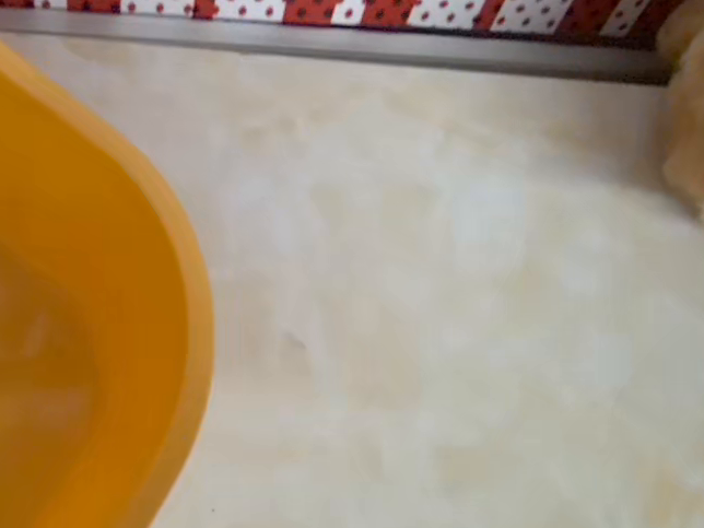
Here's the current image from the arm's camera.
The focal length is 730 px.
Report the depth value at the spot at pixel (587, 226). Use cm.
Somewhere near 26.9 centimeters.
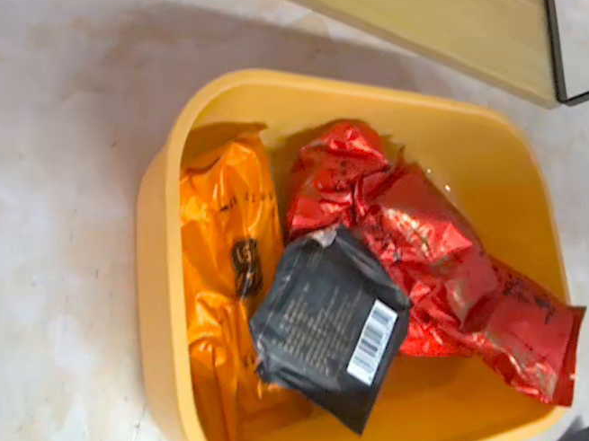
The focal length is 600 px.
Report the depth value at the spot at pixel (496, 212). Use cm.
Somewhere near 38.3 centimeters.
